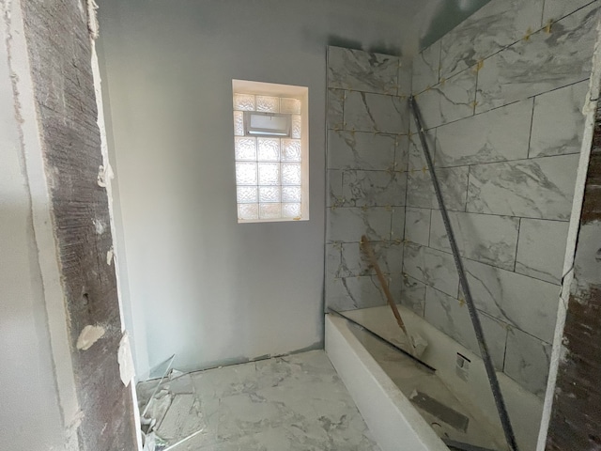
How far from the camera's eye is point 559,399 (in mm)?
432

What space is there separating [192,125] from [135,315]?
1.33 meters

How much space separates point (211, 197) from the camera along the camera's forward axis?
165 cm

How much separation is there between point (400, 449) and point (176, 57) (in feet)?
8.14

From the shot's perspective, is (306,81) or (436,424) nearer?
(436,424)

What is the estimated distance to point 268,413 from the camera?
57.3 inches

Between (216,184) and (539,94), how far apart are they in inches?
72.1

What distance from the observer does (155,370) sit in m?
1.71

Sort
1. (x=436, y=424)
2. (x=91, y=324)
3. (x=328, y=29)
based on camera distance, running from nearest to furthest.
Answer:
(x=91, y=324), (x=436, y=424), (x=328, y=29)

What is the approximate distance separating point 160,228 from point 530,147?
217 cm

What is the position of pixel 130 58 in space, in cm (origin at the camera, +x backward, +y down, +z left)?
(-143, -100, 103)

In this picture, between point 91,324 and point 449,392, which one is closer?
point 91,324

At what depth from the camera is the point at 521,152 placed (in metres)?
1.22

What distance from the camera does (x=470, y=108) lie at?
146 cm

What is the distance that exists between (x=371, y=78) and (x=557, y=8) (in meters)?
0.98

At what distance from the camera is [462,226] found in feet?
5.07

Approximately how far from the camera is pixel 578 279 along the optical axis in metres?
0.39

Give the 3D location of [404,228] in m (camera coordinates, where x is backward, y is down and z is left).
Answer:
(-2.06, 0.03, -0.90)

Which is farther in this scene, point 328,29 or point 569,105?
point 328,29

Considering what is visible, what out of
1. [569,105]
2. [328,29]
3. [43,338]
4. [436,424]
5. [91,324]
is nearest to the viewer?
[43,338]

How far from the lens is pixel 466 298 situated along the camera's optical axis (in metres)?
1.47

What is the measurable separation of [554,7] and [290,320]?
7.56ft

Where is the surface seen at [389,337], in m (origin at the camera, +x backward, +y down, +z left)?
(-2.00, 0.95, -0.75)
